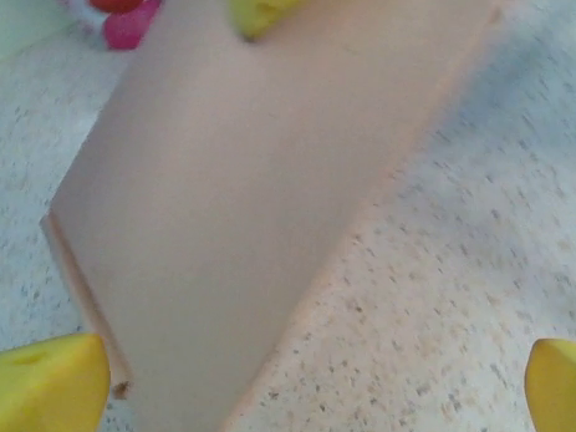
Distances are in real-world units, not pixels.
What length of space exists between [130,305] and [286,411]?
0.315 ft

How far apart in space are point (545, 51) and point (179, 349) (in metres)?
0.27

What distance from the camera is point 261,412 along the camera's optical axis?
218 millimetres

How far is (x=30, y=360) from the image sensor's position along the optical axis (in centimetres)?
8.2

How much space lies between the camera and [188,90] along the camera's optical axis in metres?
0.16

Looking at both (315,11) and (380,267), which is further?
(380,267)

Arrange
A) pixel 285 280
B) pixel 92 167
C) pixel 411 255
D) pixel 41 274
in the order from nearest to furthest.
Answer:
pixel 285 280 < pixel 92 167 < pixel 411 255 < pixel 41 274

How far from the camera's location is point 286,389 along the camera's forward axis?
221mm

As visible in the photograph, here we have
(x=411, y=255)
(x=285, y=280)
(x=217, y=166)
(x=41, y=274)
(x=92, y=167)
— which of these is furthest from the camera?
(x=41, y=274)

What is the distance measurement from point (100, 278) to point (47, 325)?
0.363 feet

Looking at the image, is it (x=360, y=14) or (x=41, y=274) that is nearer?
(x=360, y=14)

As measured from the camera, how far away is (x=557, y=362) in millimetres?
81

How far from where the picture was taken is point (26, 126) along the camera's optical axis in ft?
1.10

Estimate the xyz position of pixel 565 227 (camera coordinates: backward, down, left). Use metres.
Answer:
(-0.229, 0.006, -0.135)

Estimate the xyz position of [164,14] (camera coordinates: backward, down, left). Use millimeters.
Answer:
(-190, -80, 49)

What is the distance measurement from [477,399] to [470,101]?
0.534ft

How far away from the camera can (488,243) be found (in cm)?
23.4

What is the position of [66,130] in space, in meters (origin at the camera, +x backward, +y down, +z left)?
(-0.328, -0.058, 0.149)

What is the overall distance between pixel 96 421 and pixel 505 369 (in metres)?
0.17

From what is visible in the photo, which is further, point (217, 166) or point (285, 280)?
point (217, 166)

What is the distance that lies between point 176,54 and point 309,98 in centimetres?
7.4

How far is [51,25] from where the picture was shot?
0.38 meters

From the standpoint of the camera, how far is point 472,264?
230 millimetres
